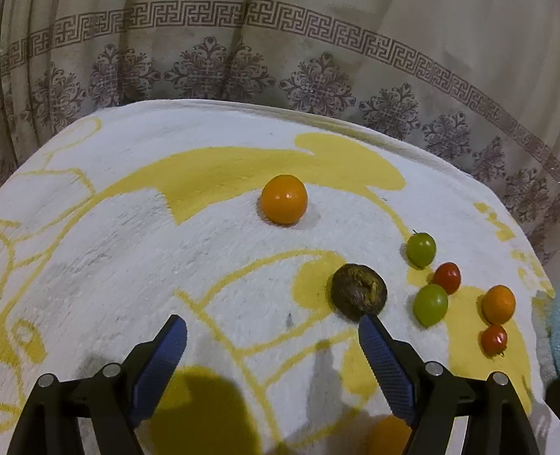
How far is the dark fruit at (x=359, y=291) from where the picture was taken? 15 cm
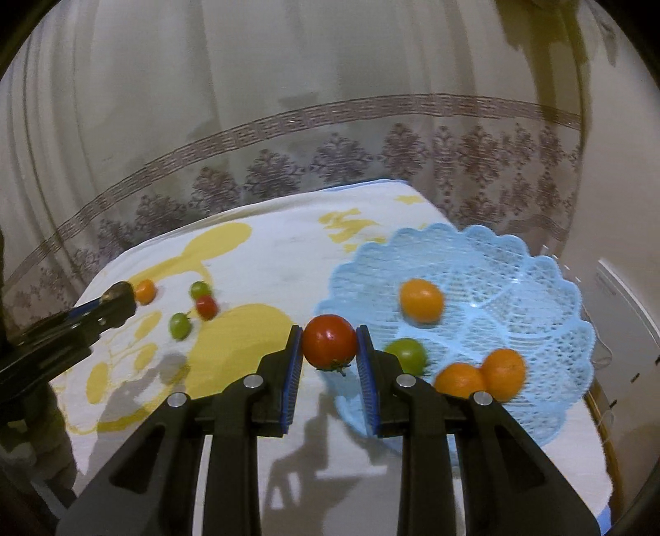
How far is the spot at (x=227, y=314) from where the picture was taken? 29 cm
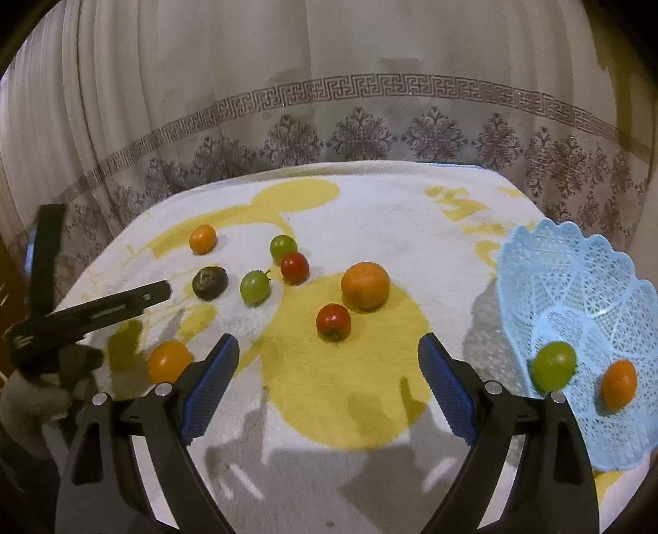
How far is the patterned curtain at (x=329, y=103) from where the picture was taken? 42 cm
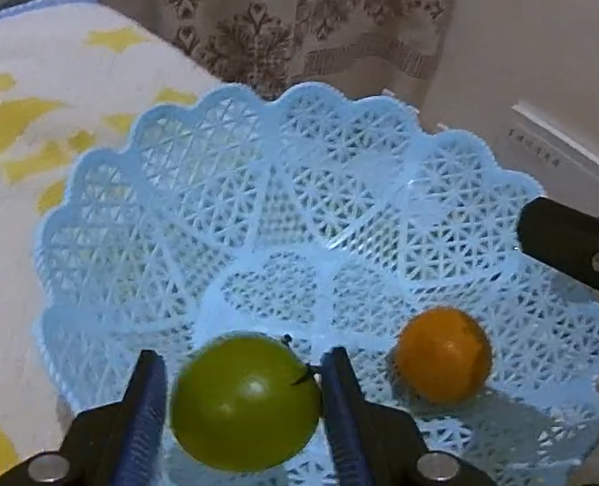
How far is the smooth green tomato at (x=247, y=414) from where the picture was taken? 11 cm
